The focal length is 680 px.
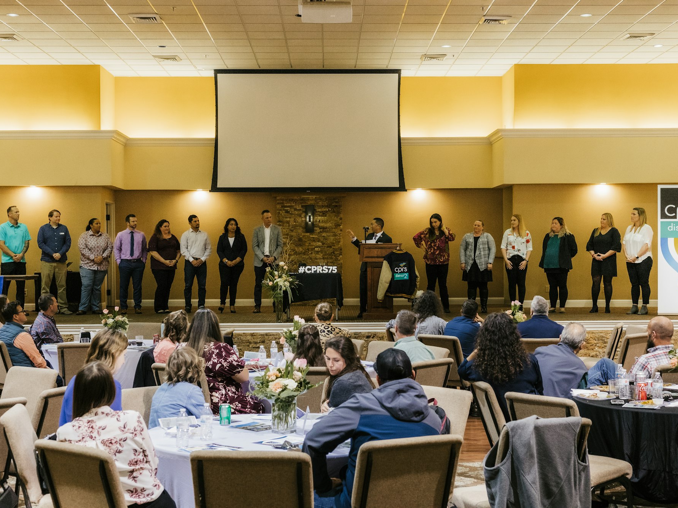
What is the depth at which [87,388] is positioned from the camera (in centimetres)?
298

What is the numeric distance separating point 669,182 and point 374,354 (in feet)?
28.0

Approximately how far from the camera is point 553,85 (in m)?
12.5

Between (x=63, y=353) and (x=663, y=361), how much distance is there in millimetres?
5230

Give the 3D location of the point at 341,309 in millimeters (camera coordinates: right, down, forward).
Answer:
(44, 1017, 12331)

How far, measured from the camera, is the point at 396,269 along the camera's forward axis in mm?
10208

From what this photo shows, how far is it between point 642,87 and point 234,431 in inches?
457

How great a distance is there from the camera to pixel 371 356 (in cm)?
637

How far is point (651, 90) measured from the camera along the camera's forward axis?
12.5m

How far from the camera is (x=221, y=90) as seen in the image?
1275 cm

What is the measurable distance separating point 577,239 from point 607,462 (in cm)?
938

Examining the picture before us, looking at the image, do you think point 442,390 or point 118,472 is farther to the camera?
point 442,390

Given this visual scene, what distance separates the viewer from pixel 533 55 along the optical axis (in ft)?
39.1

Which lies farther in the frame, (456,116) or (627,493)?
(456,116)

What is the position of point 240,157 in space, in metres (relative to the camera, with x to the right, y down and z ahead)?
(-1.85, -1.82, 12.82)

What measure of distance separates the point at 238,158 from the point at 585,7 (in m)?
6.59

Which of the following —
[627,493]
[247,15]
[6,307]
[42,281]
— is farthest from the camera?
[42,281]

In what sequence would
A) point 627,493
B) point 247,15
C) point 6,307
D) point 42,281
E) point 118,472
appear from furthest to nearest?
1. point 42,281
2. point 247,15
3. point 6,307
4. point 627,493
5. point 118,472

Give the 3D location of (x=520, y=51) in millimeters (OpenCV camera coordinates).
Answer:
(3158, -3515, 11635)

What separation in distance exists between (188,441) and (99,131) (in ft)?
33.0

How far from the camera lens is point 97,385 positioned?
2.98 metres

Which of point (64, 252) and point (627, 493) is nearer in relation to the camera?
point (627, 493)

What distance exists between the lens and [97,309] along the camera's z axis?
11474 millimetres
